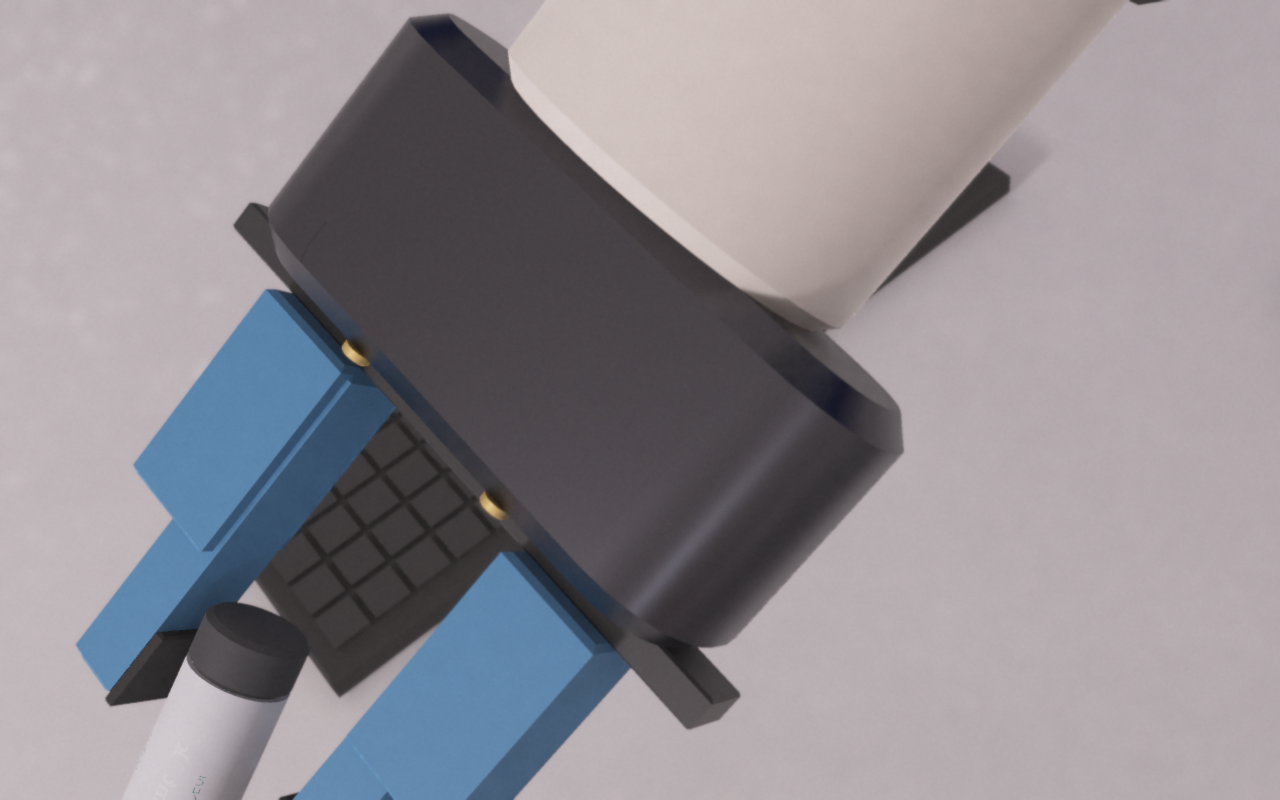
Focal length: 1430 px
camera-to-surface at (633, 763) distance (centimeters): 51.4
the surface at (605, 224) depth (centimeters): 19.9
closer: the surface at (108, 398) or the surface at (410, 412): surface at (410, 412)
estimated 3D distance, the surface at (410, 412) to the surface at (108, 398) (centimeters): 47.5
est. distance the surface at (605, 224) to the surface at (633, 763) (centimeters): 35.1
